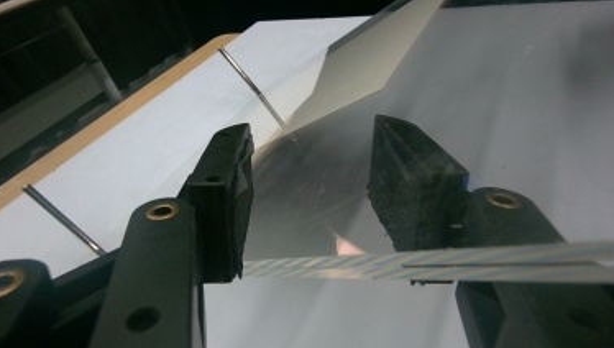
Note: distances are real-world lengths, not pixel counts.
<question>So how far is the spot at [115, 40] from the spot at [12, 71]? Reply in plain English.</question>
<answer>0.55 metres or so.</answer>
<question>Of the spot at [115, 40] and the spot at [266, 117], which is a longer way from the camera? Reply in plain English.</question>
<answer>The spot at [115, 40] sits farther back.</answer>
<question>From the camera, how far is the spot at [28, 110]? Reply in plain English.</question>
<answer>About 1.48 metres.</answer>
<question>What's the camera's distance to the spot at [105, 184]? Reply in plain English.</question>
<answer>Depth: 0.33 metres.</answer>
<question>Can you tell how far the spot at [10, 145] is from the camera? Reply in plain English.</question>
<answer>Depth: 1.44 metres.</answer>
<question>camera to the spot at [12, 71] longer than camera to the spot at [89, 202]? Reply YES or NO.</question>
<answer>YES</answer>
